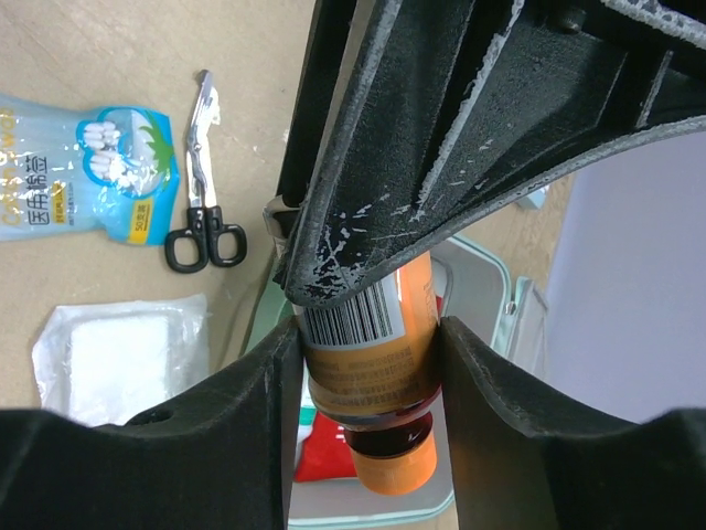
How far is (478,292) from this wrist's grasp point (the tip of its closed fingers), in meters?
0.37

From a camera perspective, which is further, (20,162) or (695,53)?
(20,162)

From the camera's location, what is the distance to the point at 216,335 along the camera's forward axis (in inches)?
14.95

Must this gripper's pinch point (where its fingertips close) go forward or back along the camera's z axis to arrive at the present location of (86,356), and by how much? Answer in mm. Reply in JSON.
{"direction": "forward", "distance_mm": 164}

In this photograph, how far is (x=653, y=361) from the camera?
57.4 cm

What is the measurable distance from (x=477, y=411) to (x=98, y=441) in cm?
6.7

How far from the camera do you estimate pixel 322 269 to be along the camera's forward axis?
11.0cm

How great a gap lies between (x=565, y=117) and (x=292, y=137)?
81 mm

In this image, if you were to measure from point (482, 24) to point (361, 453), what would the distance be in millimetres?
120

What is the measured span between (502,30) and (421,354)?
82mm

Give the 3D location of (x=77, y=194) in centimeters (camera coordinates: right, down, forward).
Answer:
(-16.5, -4.2, 29.5)

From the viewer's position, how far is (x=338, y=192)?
0.10 meters

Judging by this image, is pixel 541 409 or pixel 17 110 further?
pixel 17 110

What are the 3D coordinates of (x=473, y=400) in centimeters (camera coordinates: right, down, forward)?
(2.4, 2.6, 9.2)

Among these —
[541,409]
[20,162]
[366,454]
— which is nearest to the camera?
[541,409]

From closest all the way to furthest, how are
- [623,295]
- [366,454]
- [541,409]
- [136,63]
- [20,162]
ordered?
[541,409]
[366,454]
[20,162]
[136,63]
[623,295]

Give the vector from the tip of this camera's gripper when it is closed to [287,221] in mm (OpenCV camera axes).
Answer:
(-26, -31, 0)

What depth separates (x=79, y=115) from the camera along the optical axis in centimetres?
30.3

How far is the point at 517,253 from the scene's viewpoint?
0.63m

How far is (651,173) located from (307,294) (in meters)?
0.71

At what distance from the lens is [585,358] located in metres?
0.64

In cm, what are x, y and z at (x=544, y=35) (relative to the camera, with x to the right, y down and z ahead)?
(3.9, -4.7, 9.6)

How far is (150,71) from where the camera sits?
13.16 inches

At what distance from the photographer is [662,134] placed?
100 mm

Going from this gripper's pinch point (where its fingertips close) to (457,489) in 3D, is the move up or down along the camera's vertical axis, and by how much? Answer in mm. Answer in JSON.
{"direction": "down", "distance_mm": 37}

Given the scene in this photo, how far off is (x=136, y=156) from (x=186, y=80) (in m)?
0.07

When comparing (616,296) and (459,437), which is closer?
(459,437)
